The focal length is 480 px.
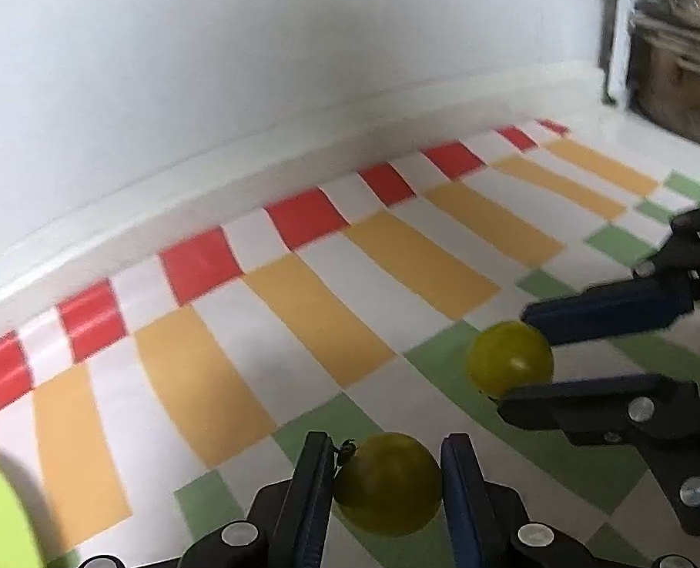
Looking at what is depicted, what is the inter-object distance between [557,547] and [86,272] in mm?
269

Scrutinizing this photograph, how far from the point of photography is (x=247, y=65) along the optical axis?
269mm

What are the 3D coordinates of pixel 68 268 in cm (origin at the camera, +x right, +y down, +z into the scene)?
(-16.4, -1.2, 24.1)

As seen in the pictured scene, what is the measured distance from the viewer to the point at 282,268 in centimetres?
27.7

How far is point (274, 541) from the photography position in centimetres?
7.6

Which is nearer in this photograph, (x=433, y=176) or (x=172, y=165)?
(x=172, y=165)

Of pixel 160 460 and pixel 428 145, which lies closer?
pixel 160 460

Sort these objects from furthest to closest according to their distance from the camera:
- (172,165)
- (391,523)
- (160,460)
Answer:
1. (172,165)
2. (160,460)
3. (391,523)

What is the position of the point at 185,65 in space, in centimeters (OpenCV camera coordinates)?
(-9.8, -12.9, 24.5)

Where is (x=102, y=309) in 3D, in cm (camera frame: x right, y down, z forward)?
(-14.5, 1.2, 25.0)

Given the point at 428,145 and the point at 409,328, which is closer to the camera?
the point at 409,328

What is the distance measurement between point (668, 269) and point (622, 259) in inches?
5.66

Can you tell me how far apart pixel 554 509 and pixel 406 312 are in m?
0.121

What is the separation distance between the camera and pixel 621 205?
30.4cm

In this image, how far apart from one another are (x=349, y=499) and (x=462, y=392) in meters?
0.100

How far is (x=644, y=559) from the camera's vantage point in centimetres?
12.0

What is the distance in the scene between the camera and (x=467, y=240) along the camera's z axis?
0.281 meters

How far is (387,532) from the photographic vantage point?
0.349 ft

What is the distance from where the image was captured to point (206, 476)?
0.566ft

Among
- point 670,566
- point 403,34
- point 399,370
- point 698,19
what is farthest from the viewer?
point 698,19

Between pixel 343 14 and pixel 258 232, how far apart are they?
0.525ft

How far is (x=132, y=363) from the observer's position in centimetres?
22.8

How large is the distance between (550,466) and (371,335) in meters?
0.104
